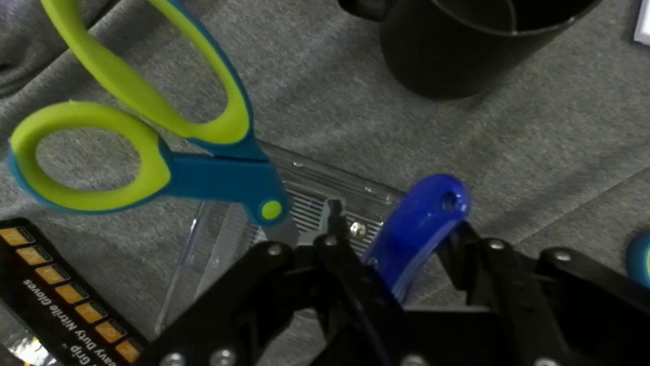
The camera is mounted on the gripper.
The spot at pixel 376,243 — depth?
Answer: It's 16.3 cm away.
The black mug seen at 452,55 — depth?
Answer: It's 15.9 cm away.
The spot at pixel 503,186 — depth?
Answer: It's 23.5 cm away.
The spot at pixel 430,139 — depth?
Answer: It's 23.9 cm away.
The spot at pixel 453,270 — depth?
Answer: It's 14.4 cm away.
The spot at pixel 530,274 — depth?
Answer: It's 10.2 cm away.
